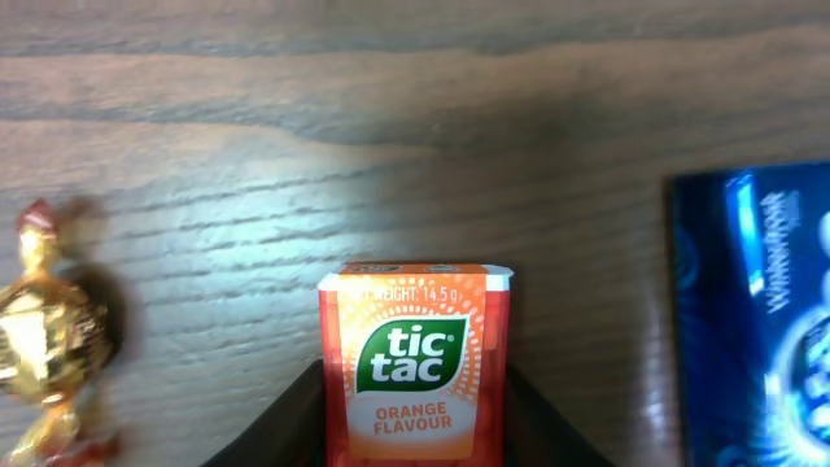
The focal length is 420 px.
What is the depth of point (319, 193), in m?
0.100
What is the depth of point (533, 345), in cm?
10.2
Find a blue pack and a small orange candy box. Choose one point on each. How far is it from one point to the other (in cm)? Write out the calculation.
Blue pack: pixel (750, 213), depth ≈ 7.9 cm
Small orange candy box: pixel (413, 317), depth ≈ 8.2 cm
Gap in the image plane ≈ 6.7 cm
Depth gap = 8.2 − 7.9 = 0.3 cm
Total distance = √(gap in the image plane² + depth gap²) = √(6.7² + 0.3²) = 6.7 cm
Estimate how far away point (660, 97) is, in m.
0.101
